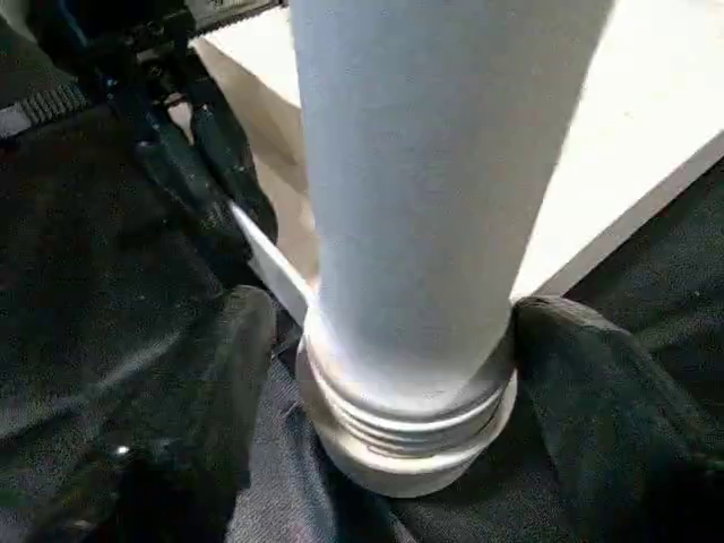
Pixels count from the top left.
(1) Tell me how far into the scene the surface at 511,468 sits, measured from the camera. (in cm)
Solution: 14.3
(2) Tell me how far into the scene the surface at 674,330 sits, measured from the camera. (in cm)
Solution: 17.6
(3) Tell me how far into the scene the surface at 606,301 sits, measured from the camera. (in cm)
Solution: 18.5
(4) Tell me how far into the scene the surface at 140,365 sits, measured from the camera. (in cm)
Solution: 16.2
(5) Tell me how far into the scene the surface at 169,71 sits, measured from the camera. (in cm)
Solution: 18.2
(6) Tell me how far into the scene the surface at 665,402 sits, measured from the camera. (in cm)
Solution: 6.5
